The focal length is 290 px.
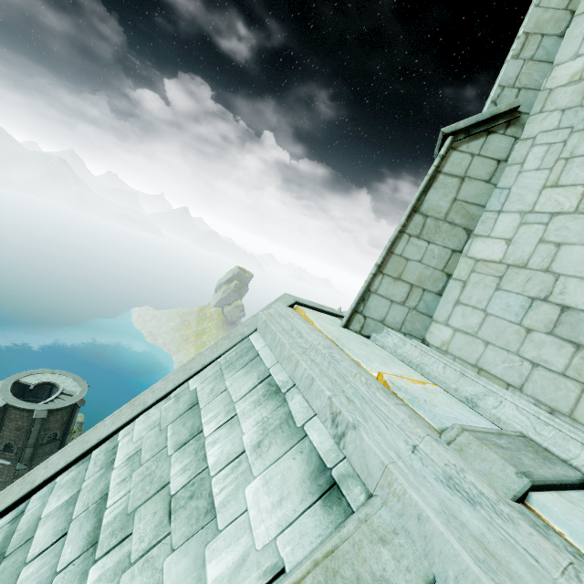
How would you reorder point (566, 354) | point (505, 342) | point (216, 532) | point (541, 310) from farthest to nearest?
point (505, 342) → point (541, 310) → point (566, 354) → point (216, 532)

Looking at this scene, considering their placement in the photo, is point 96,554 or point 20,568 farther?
point 20,568

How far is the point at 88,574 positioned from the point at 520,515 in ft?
12.9

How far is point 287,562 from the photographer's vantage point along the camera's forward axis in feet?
7.23

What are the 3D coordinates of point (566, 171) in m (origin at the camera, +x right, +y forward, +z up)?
(3.37, 3.59, 1.48)

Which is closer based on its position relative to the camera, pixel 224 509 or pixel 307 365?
pixel 224 509

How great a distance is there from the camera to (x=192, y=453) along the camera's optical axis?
3582 millimetres

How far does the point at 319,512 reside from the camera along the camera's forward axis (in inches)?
93.2

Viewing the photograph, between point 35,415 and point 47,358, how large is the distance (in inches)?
2040

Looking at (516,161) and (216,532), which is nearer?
(216,532)

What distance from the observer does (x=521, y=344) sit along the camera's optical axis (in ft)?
11.3

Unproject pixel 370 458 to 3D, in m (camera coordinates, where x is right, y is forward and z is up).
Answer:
(0.64, 2.40, -1.37)

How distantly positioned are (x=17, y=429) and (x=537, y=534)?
37.6 meters

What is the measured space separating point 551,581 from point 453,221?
4120mm

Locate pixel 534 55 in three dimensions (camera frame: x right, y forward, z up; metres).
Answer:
(3.48, 4.19, 3.40)

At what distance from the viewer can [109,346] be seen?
75.5 meters

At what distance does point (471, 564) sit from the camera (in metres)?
1.63

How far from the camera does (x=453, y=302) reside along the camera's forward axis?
14.2 feet

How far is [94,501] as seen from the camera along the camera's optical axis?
12.3 ft

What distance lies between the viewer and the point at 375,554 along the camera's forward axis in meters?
1.97

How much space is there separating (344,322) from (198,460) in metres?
2.91

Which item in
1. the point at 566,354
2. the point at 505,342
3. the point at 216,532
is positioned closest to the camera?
the point at 216,532

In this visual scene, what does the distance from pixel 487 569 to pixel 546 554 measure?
0.31 m
